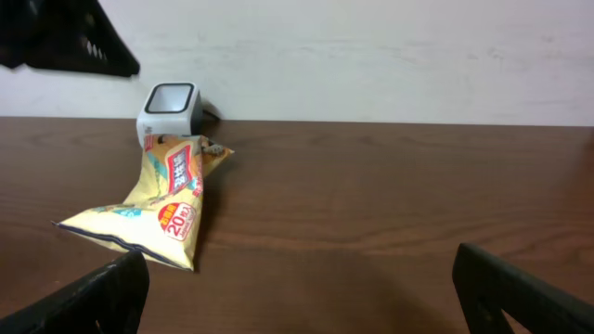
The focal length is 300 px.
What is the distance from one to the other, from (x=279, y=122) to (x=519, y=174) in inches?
16.14

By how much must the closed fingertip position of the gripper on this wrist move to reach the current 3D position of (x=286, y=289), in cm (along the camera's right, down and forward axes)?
(-0.7, 8.0, 18.4)

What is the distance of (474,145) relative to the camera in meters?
0.515

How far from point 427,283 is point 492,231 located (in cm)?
11.8

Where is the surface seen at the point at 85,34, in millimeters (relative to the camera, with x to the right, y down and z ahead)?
(-167, -105, 239)

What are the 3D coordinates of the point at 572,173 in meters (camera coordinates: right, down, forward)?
(0.406, 0.012, 0.435)

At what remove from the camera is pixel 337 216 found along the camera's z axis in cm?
36.3

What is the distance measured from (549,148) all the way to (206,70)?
2.036 ft

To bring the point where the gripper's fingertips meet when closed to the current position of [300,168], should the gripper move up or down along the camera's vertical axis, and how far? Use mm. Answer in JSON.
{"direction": "up", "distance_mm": 31}

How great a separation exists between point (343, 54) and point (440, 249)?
37.4 cm

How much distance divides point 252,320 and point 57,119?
652mm

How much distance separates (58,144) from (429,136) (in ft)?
2.205

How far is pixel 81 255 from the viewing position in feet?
1.038

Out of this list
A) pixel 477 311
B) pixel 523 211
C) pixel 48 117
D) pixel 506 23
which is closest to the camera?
pixel 477 311

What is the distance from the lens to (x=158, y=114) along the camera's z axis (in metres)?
0.484

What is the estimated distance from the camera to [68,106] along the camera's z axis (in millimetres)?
635

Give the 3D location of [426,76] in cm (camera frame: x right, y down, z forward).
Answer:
(24.4, -16.5, 55.4)

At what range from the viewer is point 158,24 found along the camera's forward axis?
538 millimetres

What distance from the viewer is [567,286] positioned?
0.276m

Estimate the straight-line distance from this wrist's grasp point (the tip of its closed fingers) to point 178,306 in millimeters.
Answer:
219

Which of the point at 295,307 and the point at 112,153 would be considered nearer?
the point at 295,307

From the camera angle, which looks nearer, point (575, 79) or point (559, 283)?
point (559, 283)

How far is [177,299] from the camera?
0.894 feet

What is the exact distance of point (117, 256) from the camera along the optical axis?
0.315 meters

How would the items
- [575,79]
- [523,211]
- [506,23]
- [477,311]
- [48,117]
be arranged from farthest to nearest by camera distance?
1. [48,117]
2. [575,79]
3. [506,23]
4. [523,211]
5. [477,311]

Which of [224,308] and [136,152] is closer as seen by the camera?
[224,308]

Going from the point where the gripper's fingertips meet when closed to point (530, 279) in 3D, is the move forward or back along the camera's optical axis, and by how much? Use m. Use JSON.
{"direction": "back", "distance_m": 0.024}
